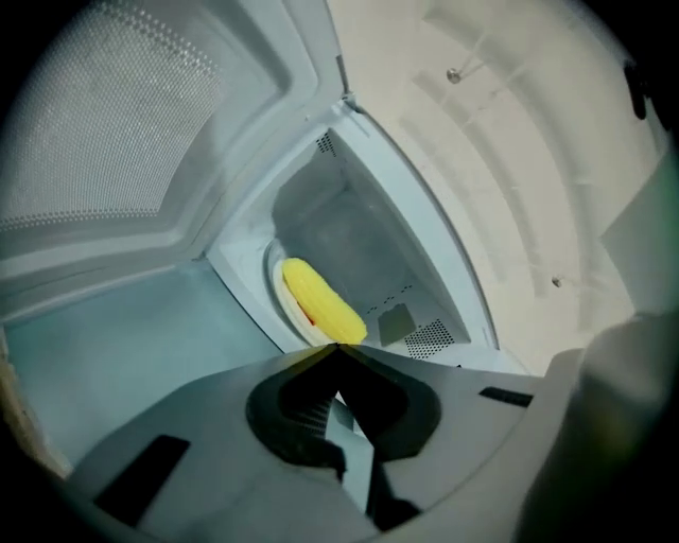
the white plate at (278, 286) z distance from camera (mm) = 214
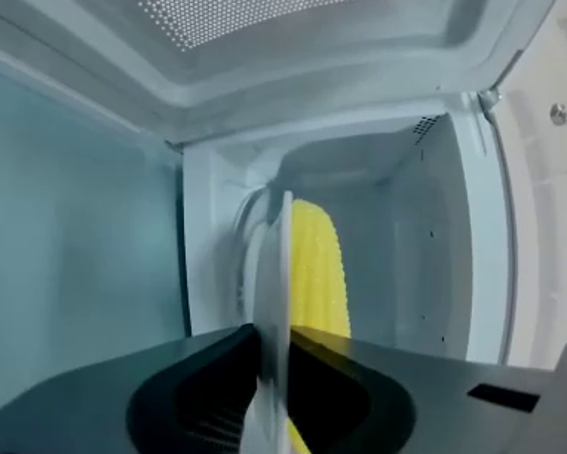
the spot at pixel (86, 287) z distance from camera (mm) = 101
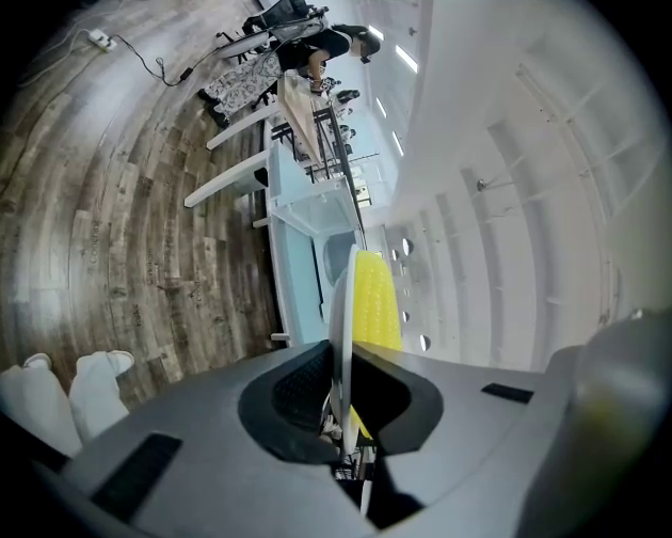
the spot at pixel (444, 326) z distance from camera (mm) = 4895
